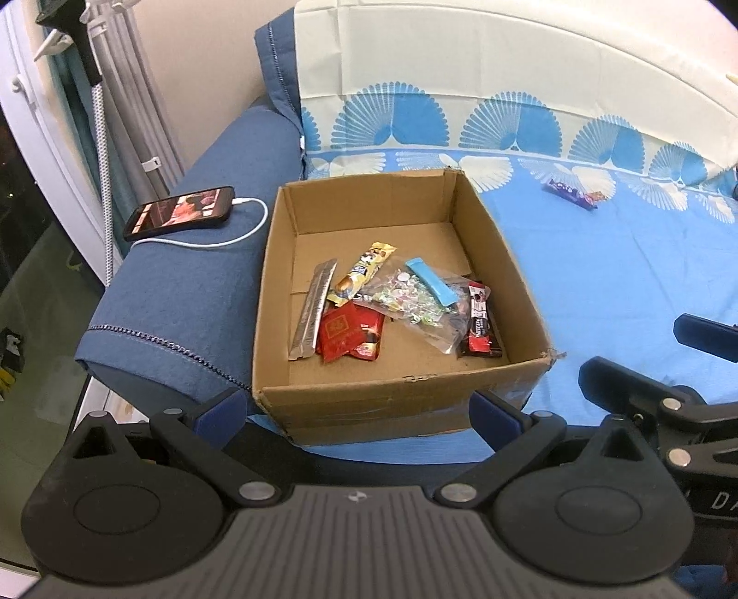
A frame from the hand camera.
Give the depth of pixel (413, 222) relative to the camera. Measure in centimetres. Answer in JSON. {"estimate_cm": 55.6}
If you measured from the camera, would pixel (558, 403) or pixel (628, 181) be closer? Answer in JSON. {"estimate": "pixel (558, 403)"}
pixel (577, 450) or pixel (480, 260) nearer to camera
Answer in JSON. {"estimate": "pixel (577, 450)"}
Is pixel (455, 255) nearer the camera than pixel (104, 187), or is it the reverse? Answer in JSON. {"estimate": "pixel (455, 255)"}
